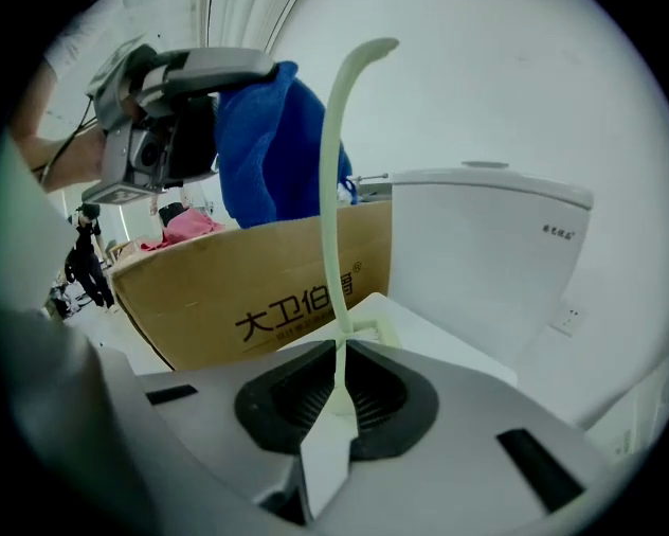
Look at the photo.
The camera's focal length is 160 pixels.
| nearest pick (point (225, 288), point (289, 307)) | point (225, 288) |
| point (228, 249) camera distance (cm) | 27.9 |
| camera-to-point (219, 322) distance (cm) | 31.0 |
